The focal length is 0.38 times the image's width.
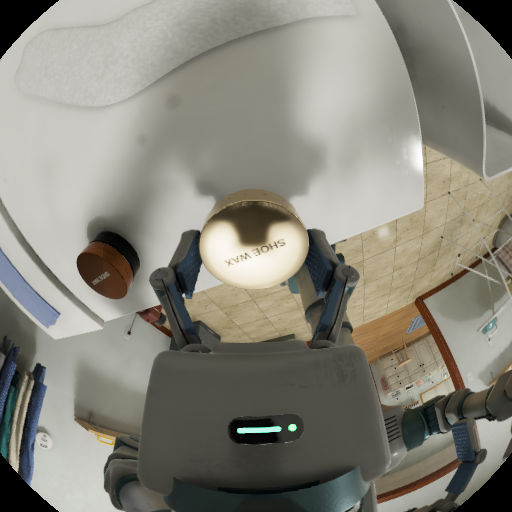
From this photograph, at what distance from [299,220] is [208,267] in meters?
0.072

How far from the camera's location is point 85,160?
130 millimetres

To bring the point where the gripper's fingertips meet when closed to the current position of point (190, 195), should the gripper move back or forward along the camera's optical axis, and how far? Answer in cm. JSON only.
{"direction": "forward", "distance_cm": 3.3}

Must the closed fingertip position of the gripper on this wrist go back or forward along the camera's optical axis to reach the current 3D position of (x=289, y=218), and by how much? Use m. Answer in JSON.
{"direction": "back", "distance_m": 0.021}

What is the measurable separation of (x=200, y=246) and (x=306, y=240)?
7.1 cm

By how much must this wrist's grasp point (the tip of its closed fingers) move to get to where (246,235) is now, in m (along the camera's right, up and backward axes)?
(-0.004, 0.008, 0.014)

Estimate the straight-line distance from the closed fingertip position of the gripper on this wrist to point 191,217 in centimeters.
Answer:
8.6

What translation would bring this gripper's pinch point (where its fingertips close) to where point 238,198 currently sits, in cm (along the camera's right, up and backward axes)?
(-0.9, 2.9, 2.4)

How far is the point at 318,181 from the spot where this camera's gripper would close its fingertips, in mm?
92

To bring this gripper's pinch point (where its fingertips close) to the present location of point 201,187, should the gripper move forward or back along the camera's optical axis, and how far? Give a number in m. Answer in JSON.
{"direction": "forward", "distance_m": 0.029}

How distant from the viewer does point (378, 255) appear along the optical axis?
53.08 inches

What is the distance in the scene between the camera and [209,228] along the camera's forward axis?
0.118m

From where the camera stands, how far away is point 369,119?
124 millimetres

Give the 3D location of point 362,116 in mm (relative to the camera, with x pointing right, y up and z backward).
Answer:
(95, 124, -123)

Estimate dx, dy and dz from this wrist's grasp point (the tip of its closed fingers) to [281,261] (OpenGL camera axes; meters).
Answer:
(0.020, -0.009, -0.001)

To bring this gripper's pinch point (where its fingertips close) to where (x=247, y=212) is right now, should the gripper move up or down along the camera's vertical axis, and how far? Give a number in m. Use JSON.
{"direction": "up", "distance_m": 0.020}

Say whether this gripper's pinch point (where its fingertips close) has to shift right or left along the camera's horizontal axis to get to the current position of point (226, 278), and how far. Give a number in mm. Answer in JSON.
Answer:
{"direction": "left", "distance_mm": 21}

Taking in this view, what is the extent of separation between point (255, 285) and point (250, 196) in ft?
0.232

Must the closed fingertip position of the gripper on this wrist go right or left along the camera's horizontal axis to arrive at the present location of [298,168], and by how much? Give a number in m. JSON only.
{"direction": "right", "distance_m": 0.039}

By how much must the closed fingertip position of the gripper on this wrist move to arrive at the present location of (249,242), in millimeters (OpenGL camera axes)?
(-3, 3, 11)
